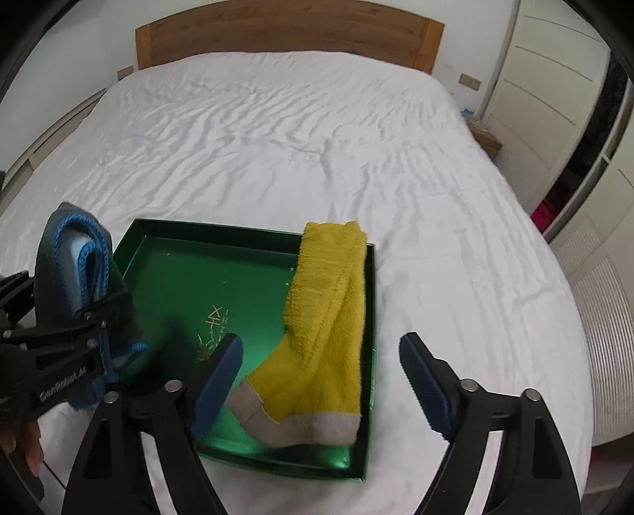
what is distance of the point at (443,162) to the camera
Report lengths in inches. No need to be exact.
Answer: Looks like 14 inches.
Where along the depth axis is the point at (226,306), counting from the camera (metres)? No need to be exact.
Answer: I'd say 0.20 metres.
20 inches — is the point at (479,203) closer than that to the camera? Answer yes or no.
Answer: Yes
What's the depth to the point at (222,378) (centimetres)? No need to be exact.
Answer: Maybe 8 centimetres.
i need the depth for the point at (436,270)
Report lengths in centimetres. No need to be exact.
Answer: The depth is 21 centimetres.
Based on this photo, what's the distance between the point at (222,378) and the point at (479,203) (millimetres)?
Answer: Straight line: 367 millimetres.
